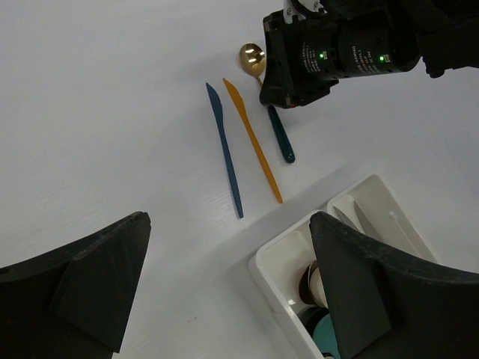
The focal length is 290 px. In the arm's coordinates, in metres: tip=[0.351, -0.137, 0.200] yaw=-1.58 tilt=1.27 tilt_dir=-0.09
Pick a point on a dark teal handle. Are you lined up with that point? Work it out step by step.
Dark teal handle: pixel (283, 141)
Spot straight below the gripper: (192, 258)
Offset right in the picture: about 0.110 m
Offset up in the picture: about 0.154 m
Picture right, in the arm's axes = (cos(yaw), sin(yaw)) = (cos(-1.58), sin(-1.58)) = (-0.009, -1.000)
Picture up, in the arm's axes = (-sin(yaw), cos(yaw)) = (1.000, -0.009)
Move = offset right * picture right + offset up * picture up = 0.110 * (-0.009, -1.000) + 0.154 * (1.000, -0.009) = (0.153, -0.111) m
Goal = tip + move = (0.351, -0.137) + (0.153, -0.111) = (0.504, -0.248) m
Distance to move = sqrt(0.153^2 + (-0.111)^2) = 0.189 m
Lined up (within 0.02 m)? 0.189 >= 0.02, so no
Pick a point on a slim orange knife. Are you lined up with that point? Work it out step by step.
Slim orange knife: pixel (235, 95)
Spot straight below the gripper: (192, 258)
Offset right in the picture: about 0.045 m
Offset up in the picture: about 0.218 m
Picture right, in the arm's axes = (cos(yaw), sin(yaw)) = (cos(-1.58), sin(-1.58)) = (-0.009, -1.000)
Picture up, in the arm's axes = (-sin(yaw), cos(yaw)) = (1.000, -0.009)
Move = offset right * picture right + offset up * picture up = 0.045 * (-0.009, -1.000) + 0.218 * (1.000, -0.009) = (0.218, -0.047) m
Goal = tip + move = (0.351, -0.137) + (0.218, -0.047) = (0.569, -0.184) m
Distance to move = sqrt(0.218^2 + (-0.047)^2) = 0.223 m
Lined up (within 0.02 m)? 0.223 >= 0.02, so no
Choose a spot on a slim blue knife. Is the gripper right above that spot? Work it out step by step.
Slim blue knife: pixel (215, 100)
Spot straight below the gripper: (192, 258)
Offset right in the picture: about 0.017 m
Offset up in the picture: about 0.205 m
Picture right, in the arm's axes = (cos(yaw), sin(yaw)) = (cos(-1.58), sin(-1.58)) = (-0.009, -1.000)
Picture up, in the arm's axes = (-sin(yaw), cos(yaw)) = (1.000, -0.009)
Move = offset right * picture right + offset up * picture up = 0.017 * (-0.009, -1.000) + 0.205 * (1.000, -0.009) = (0.205, -0.019) m
Goal = tip + move = (0.351, -0.137) + (0.205, -0.019) = (0.556, -0.156) m
Distance to move = sqrt(0.205^2 + (-0.019)^2) = 0.206 m
Lined up (within 0.02 m)? 0.206 >= 0.02, so no
